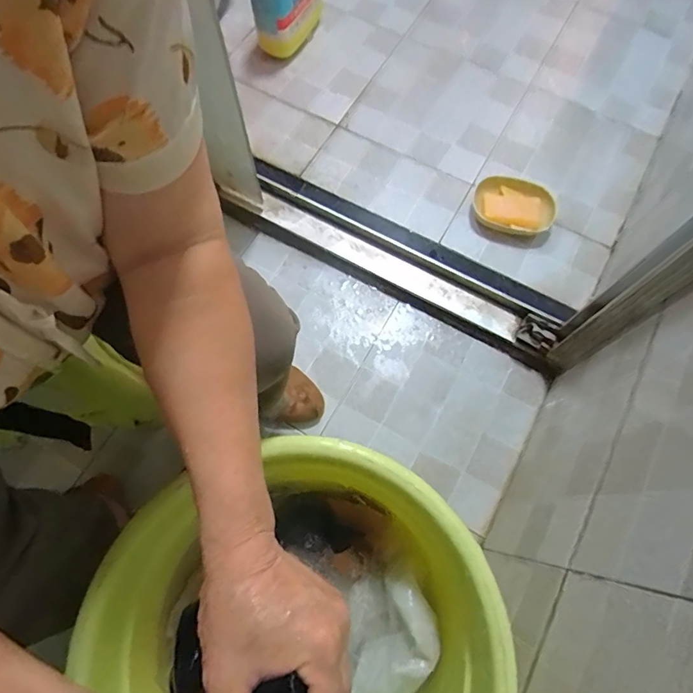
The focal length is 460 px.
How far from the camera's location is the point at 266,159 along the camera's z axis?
0.927 meters

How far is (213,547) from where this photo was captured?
0.901 feet

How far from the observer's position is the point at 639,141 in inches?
34.88

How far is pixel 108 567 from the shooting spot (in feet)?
1.329

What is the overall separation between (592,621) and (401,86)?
3.341 feet

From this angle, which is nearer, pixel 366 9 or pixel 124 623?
pixel 124 623

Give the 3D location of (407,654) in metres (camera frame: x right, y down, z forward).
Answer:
(0.064, 0.325, 0.487)

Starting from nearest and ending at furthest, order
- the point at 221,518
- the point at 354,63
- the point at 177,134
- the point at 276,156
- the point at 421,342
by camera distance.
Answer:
the point at 177,134
the point at 221,518
the point at 421,342
the point at 276,156
the point at 354,63

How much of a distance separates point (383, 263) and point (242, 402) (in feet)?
1.859

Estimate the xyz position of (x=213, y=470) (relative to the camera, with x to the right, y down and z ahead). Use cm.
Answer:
(-8.2, 7.7, 28.5)

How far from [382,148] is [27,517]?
32.68 inches

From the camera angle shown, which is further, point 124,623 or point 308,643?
point 124,623

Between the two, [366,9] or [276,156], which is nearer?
[276,156]

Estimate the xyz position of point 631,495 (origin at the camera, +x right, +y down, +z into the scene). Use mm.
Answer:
(250, 131, 405)

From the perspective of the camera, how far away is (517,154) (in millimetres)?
966

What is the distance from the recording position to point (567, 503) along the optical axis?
0.516m

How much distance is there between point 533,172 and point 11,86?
3.150ft

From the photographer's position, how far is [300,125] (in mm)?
953

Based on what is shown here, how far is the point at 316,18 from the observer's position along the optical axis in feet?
3.327

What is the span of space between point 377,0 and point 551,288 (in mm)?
834

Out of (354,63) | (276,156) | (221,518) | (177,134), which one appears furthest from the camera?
(354,63)

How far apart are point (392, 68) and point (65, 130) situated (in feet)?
3.260

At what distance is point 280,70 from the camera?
983 millimetres
